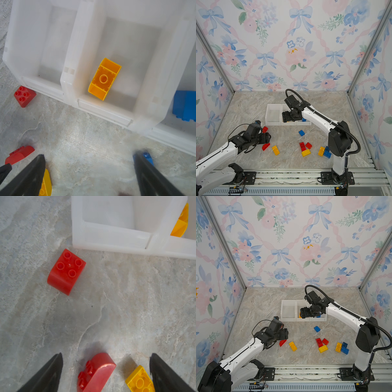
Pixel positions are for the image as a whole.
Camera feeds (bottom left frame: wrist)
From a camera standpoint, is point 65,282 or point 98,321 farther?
point 98,321

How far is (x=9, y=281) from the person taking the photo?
14.8 cm

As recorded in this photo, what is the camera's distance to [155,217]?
149 mm

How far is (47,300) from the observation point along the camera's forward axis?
0.156 meters

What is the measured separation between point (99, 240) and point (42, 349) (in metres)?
0.151

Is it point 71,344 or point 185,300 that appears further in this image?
point 185,300

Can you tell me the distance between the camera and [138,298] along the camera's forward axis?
0.186 m

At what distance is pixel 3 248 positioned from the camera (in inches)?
5.92

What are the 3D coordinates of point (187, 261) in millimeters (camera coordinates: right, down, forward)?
(192, -65, 221)

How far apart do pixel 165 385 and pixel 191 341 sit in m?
0.201

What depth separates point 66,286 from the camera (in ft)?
0.482

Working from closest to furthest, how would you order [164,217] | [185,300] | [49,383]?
[49,383] < [164,217] < [185,300]

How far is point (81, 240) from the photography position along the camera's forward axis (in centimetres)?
13.6

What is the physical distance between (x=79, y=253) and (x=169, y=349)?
222mm

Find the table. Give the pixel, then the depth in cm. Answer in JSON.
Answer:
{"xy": [2, 298], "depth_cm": 14.5}

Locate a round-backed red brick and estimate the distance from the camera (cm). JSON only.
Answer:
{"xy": [97, 372], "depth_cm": 13.1}

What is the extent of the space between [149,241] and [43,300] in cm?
16.5

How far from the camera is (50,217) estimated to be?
16.7cm

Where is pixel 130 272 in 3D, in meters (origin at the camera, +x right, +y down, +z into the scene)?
(0.058, -0.034, 0.188)
